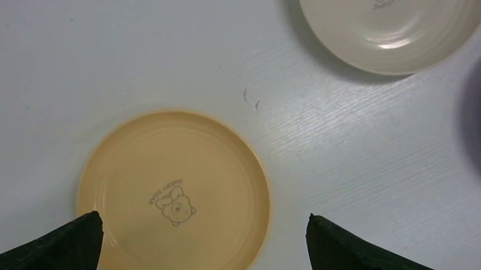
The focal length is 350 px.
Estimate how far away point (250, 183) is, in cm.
36.2
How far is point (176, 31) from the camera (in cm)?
35.7
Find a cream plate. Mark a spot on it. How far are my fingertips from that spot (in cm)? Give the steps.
Where the fingertips would meet: at (206, 223), depth: about 14.9 cm
Cream plate: at (394, 13), depth: about 35.3 cm
Forward = object depth - fingertip depth = 35.3 - 14.9 = 20.4 cm
Right of the fingertips: about 18.6 cm
Down from the fingertips: about -19.1 cm
Distance = sqrt(forward^2 + right^2 + down^2) = sqrt(20.4^2 + 18.6^2 + (-19.1)^2) = 33.6 cm
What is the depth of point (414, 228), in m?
0.37
